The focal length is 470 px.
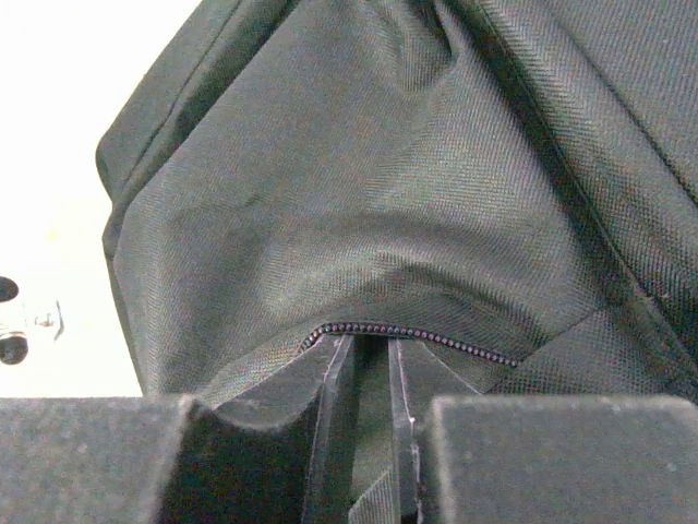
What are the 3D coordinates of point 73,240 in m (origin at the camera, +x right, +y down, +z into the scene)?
(-0.251, -0.019, 0.455)

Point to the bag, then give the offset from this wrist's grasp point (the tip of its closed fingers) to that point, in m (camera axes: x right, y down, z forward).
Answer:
[412,198], offset (0.013, -0.039, 0.004)

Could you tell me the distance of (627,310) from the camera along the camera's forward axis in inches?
4.93

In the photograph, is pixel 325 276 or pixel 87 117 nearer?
pixel 325 276

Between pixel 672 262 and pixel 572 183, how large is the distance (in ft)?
0.11

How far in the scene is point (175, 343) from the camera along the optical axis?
8.16 inches

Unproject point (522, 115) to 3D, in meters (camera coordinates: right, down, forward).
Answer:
(0.053, -0.044, 0.138)

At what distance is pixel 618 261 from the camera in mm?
127

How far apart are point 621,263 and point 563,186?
0.03 meters

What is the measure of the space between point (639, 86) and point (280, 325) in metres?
0.14

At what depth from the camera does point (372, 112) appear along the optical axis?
0.17m

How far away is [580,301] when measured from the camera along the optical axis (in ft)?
0.43

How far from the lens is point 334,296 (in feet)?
0.54

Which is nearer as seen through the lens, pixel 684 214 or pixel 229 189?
pixel 684 214

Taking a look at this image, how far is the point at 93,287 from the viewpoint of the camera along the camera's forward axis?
418 mm

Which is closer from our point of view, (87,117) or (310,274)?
(310,274)

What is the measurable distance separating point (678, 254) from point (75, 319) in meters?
0.46

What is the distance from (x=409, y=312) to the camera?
0.481 feet
